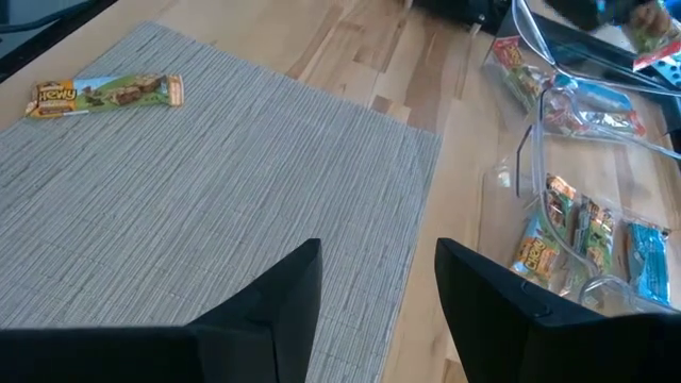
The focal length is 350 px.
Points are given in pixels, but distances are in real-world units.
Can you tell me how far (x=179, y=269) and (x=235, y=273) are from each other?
0.04 meters

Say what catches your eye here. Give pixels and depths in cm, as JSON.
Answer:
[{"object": "blue bar", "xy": [644, 261], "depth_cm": 33.4}]

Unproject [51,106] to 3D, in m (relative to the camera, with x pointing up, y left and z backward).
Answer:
(0.076, 0.264, -0.303)

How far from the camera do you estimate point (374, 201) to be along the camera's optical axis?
1.083 feet

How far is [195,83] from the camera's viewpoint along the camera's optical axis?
35.9 centimetres

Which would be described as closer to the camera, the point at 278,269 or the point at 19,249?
the point at 278,269

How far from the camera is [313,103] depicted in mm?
378

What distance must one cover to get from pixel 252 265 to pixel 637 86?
0.61 m

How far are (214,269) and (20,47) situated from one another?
0.973ft

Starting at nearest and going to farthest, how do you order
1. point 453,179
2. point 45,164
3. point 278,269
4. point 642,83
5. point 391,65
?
point 278,269
point 45,164
point 453,179
point 391,65
point 642,83

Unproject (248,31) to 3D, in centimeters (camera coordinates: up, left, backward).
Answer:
(19.6, 12.1, -41.7)

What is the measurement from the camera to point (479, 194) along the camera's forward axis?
36.2 cm

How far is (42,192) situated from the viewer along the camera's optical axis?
27.1cm

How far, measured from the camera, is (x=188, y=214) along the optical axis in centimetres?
28.6

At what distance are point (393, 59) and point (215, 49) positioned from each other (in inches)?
8.56

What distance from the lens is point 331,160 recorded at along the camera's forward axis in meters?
0.34

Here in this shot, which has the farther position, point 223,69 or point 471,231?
point 223,69

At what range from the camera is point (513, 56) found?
0.45 meters
